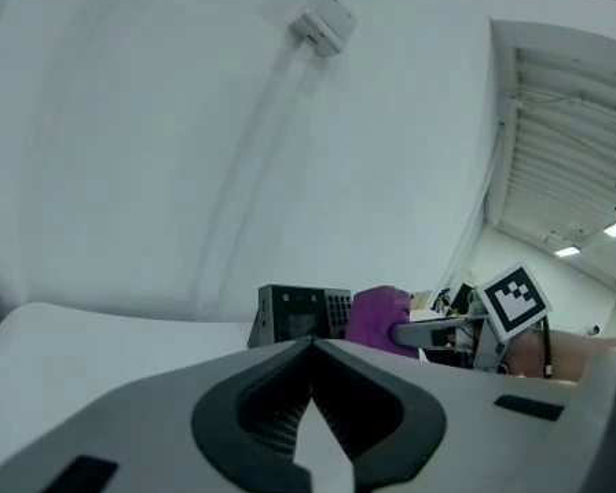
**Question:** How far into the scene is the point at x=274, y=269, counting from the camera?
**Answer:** 400 mm.

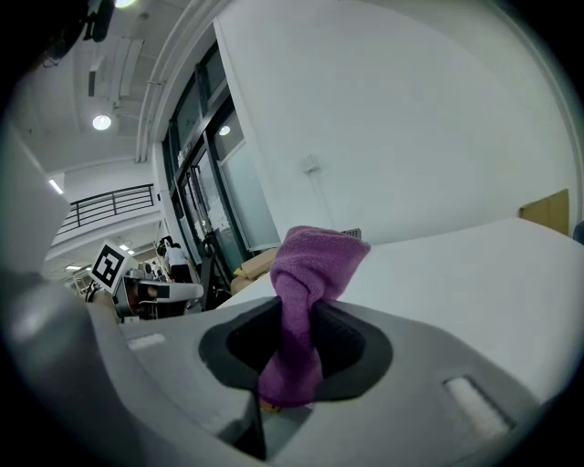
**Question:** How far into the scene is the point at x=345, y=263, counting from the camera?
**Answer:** 101 mm.

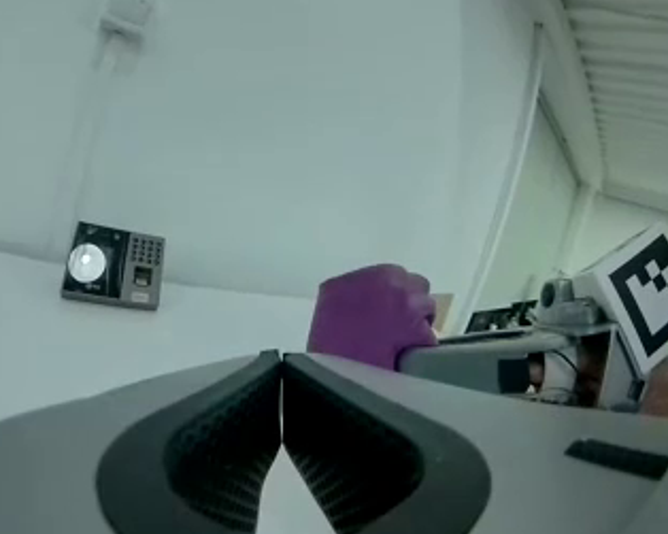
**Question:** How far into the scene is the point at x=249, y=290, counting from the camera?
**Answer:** 876 mm.

